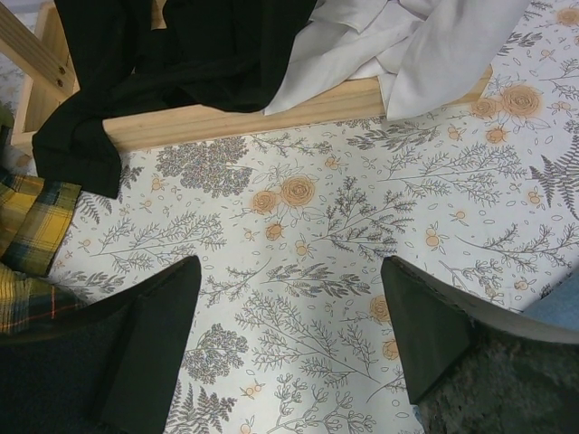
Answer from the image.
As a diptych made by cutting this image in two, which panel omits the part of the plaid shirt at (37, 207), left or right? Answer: right
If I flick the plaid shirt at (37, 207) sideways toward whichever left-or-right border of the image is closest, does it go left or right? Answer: left
